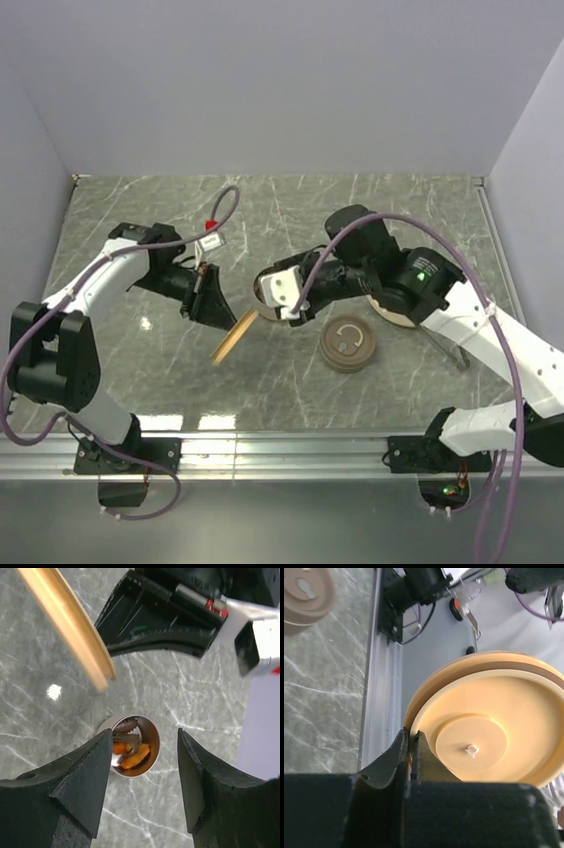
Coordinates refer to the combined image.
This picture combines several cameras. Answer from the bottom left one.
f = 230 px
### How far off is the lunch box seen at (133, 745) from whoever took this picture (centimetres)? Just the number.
45.6

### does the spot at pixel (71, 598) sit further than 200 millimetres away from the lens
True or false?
False

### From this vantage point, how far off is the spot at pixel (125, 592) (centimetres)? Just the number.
21.8

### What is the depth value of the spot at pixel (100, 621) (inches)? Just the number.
8.6

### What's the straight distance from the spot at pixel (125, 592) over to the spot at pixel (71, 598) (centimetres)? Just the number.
11.1

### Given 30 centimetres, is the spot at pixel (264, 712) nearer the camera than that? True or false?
False

